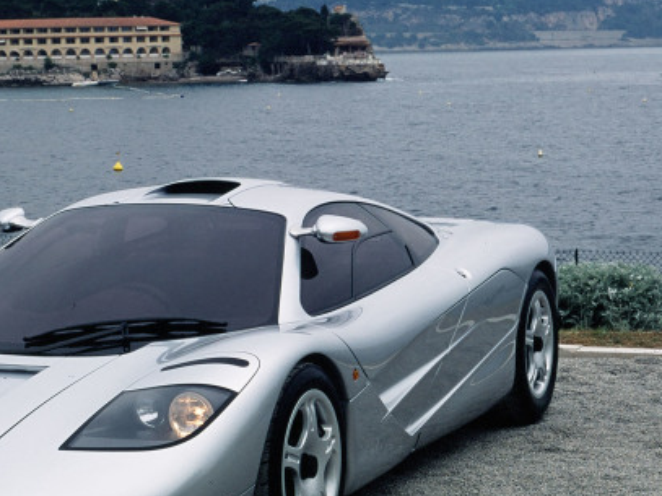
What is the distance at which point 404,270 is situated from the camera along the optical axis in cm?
609

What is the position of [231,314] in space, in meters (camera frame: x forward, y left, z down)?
(5.15, 0.38, 0.25)

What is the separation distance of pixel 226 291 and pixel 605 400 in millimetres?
3221

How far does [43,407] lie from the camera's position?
447cm

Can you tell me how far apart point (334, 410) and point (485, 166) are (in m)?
66.1

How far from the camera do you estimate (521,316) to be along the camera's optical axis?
22.8ft

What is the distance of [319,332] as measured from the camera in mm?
5099

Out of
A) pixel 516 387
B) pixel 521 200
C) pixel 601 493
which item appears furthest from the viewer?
pixel 521 200

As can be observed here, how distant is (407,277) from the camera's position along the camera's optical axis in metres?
6.03

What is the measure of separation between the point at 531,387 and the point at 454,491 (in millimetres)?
1319

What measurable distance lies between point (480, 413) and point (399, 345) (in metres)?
1.20

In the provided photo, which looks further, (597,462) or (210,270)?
(597,462)

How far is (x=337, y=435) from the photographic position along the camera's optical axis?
507 cm

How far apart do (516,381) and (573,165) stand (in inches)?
2526

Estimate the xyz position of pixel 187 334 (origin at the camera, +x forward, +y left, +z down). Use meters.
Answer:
(5.05, 0.53, 0.32)

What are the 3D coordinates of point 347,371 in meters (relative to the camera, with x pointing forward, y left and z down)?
(5.15, -0.06, 0.47)

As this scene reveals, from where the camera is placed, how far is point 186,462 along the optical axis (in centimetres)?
427

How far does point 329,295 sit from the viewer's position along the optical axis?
5.49 m

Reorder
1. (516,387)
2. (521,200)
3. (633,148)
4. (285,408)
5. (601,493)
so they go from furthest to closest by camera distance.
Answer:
1. (633,148)
2. (521,200)
3. (516,387)
4. (601,493)
5. (285,408)

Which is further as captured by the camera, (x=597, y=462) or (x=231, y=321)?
(x=597, y=462)

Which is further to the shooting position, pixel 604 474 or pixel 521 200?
pixel 521 200

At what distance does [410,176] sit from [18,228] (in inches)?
2385

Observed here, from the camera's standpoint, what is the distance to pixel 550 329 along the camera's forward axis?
7340 mm
